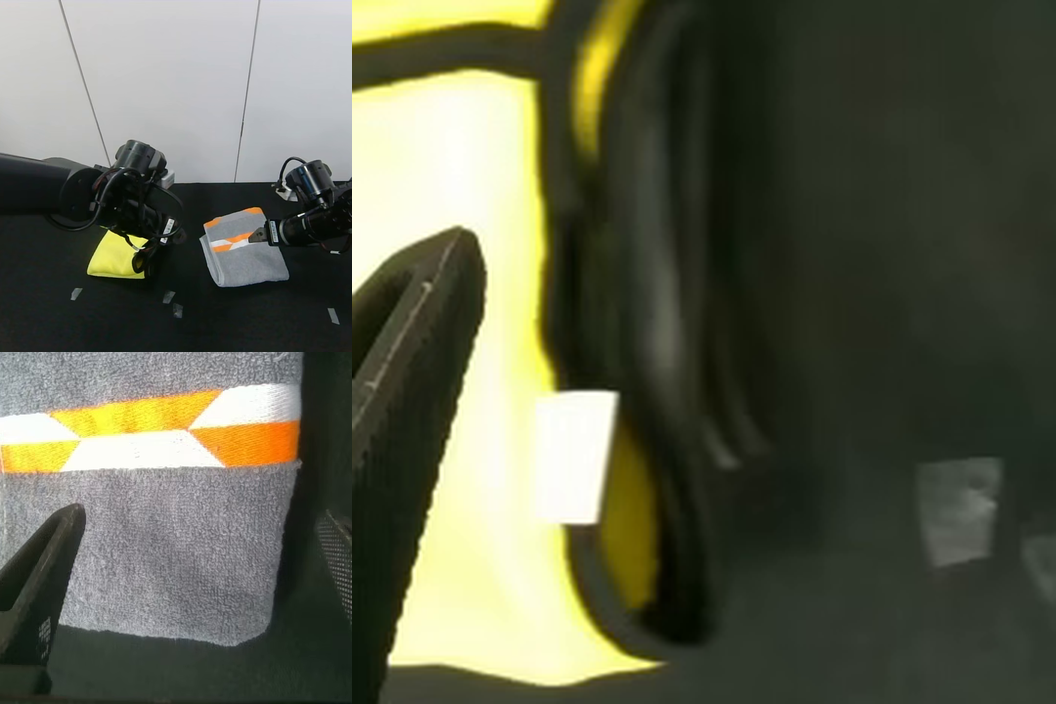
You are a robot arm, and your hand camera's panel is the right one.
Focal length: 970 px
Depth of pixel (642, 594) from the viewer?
about 193 mm
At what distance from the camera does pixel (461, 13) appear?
about 201 mm
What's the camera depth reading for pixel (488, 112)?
about 195 mm
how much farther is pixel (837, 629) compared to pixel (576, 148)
about 63 mm
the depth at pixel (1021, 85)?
about 226 mm
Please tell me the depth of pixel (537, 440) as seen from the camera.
about 178 mm
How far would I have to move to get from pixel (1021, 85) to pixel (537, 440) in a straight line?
about 140 mm
